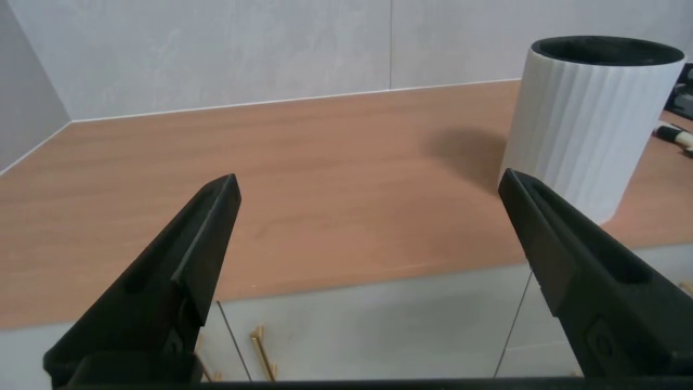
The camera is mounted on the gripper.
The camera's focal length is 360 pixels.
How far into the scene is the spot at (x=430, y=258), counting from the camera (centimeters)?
about 41.6 centimeters

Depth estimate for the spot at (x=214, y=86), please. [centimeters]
about 83.6 centimeters

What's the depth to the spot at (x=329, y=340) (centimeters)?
about 48.3 centimeters

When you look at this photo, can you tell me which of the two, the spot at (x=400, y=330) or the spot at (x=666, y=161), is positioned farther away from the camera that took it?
the spot at (x=666, y=161)

